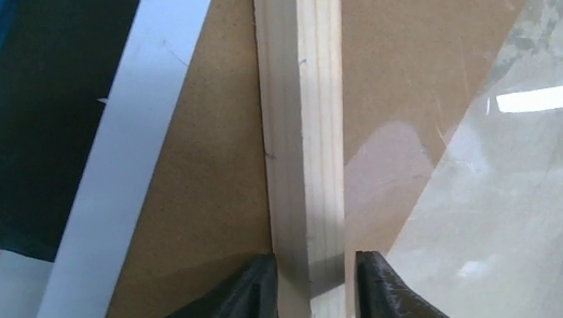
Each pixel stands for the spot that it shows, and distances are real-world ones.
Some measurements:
A straight line from the point at (248, 19) to the point at (439, 71) would be 8.7 centimetres long.
The point at (414, 51) appears at a camera distance of 17.1 centimetres.
The estimated distance from the point at (402, 106) to the point at (63, 312) is 12.9 centimetres.
The point at (402, 106) is farther from the camera than the point at (225, 8) by 4.6 centimetres.
The estimated depth of the point at (38, 212) from the camera is 11.7 centimetres.
